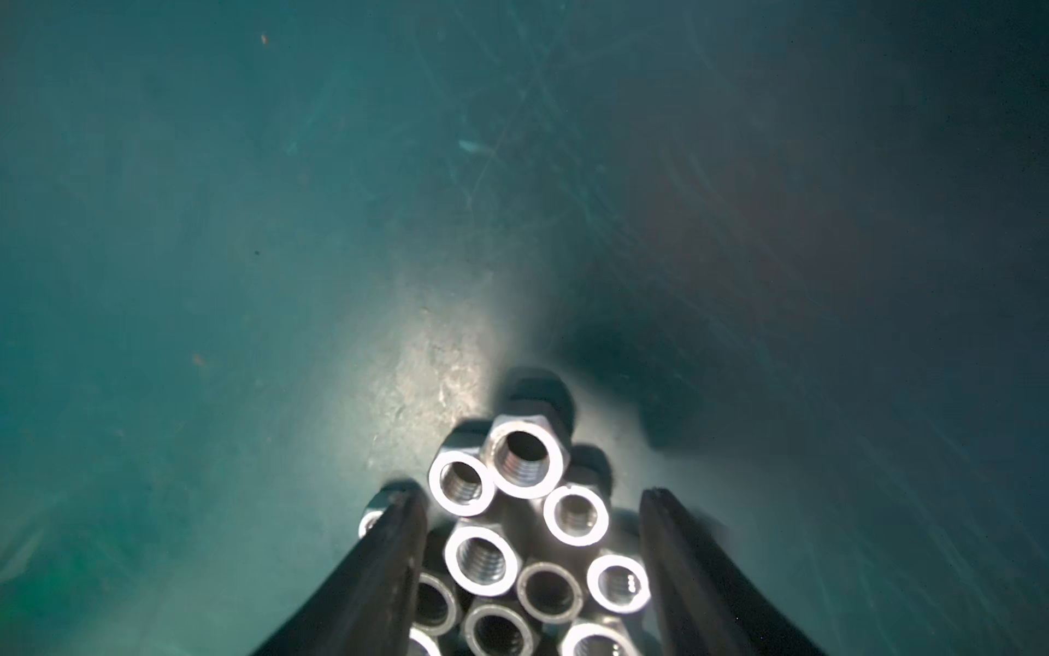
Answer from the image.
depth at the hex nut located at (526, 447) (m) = 0.114
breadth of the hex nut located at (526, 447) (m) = 0.024
